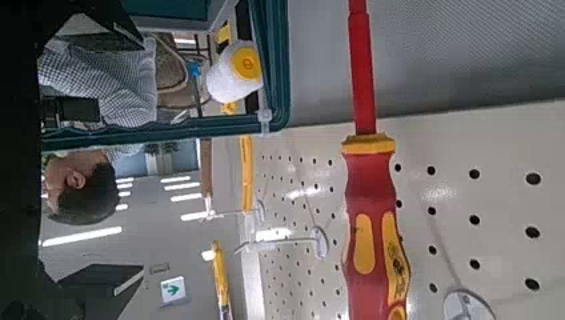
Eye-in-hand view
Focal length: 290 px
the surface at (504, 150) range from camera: 0.161 metres
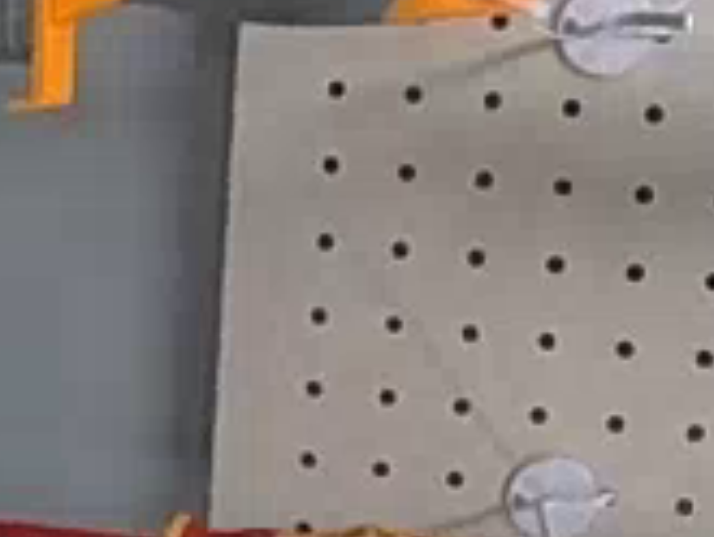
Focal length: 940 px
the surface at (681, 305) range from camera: 0.343 metres
